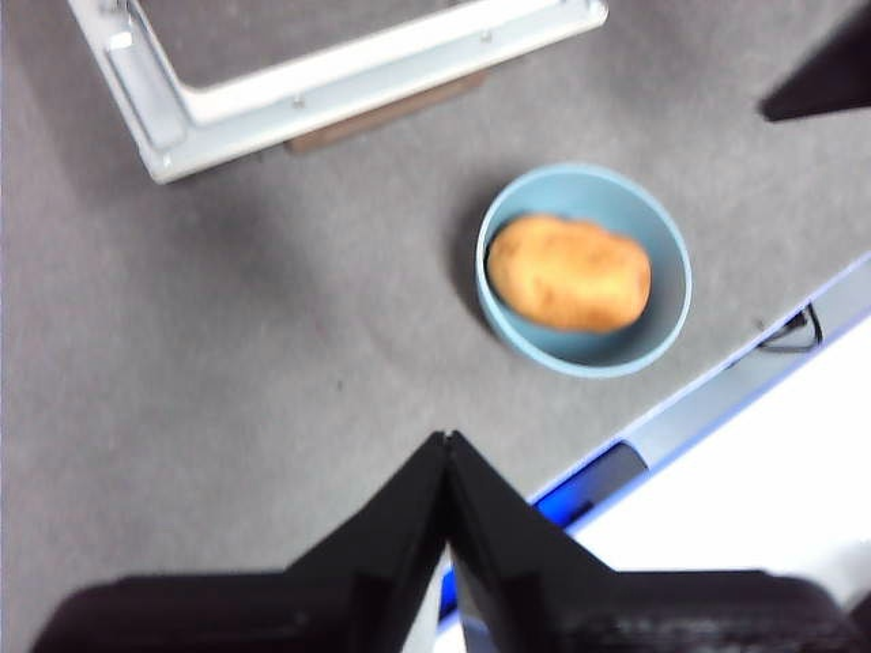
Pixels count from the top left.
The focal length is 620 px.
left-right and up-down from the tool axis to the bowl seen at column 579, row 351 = Right: 0.08 m, then down: 0.07 m
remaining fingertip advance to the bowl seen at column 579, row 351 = 0.23 m
